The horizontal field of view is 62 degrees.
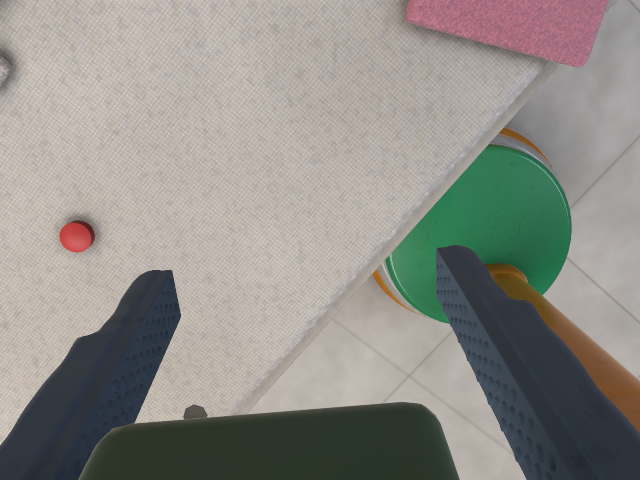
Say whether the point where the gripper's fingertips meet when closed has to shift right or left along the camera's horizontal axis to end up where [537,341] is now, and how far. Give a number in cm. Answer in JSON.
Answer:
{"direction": "right", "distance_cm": 4.9}

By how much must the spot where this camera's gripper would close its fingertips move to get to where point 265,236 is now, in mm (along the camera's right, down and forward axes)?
(-39, -16, 261)

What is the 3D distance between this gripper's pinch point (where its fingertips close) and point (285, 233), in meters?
0.26

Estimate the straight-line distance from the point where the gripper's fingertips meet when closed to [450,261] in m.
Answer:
0.04

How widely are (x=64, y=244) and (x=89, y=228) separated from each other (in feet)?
0.07

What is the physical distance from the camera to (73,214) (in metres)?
0.42

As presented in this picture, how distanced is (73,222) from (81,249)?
0.02m

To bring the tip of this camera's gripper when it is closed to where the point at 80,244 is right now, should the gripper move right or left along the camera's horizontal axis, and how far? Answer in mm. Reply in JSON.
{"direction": "left", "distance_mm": 180}

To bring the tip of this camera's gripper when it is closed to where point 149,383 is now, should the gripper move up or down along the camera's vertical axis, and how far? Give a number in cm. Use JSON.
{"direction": "down", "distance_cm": 2.3}

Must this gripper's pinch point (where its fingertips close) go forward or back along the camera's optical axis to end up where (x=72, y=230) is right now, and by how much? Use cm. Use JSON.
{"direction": "forward", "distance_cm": 24.2}

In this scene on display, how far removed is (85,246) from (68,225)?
2.0cm

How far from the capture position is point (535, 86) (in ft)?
1.43

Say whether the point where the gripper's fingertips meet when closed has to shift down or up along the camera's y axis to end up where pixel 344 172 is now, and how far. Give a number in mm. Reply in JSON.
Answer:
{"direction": "up", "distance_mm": 66}

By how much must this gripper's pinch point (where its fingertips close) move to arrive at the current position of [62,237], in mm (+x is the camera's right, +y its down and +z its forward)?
(-193, -15, 244)

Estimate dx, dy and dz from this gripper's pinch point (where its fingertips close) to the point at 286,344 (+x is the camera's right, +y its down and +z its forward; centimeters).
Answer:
(-2.4, 7.6, 29.0)

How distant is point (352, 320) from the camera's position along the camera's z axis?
1.24 m

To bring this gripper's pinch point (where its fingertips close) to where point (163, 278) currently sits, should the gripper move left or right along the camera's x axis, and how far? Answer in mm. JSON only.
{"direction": "left", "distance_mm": 42}

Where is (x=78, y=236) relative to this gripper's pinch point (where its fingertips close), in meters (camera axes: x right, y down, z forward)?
(-0.180, -0.016, 0.242)

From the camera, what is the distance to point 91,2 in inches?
14.78

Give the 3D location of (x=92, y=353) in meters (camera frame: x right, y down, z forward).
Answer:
(-0.051, 0.026, 0.121)
